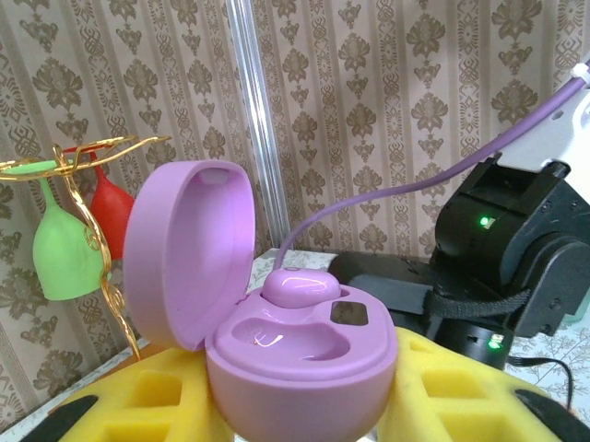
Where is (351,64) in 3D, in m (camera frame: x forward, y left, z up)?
(0.735, -0.110, 0.322)

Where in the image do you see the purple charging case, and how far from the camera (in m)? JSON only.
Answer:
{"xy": [300, 368], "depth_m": 0.058}

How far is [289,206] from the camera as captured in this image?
944 millimetres

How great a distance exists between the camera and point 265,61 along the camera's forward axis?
83.4 cm

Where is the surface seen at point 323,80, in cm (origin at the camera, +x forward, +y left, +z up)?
(77.8, -5.4, 30.7)

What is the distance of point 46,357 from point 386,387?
2.047 feet

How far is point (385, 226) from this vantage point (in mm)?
814

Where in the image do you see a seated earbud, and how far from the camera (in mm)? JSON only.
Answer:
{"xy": [302, 287], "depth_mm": 88}

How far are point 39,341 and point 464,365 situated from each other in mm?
622

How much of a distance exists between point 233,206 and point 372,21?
72.0 cm

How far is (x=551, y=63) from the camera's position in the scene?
56.8cm

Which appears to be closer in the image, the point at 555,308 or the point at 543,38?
the point at 555,308

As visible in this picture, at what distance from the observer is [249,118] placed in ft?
2.866

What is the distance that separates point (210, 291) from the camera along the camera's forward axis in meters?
0.085

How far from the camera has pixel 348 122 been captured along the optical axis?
778 millimetres

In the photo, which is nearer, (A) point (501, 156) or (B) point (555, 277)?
(B) point (555, 277)

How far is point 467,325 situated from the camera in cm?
20.6

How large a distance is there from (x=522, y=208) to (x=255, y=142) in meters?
0.762

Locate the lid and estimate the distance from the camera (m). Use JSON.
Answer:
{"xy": [189, 253], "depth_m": 0.081}

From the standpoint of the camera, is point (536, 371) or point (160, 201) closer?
point (160, 201)
